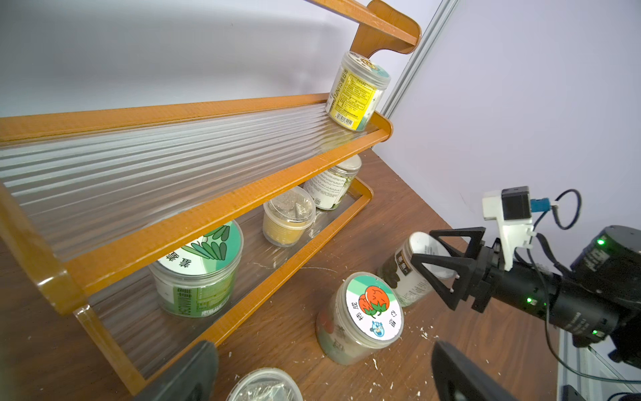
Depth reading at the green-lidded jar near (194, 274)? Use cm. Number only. 19.9
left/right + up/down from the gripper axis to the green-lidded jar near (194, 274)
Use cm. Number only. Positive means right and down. (-11.1, 4.7)
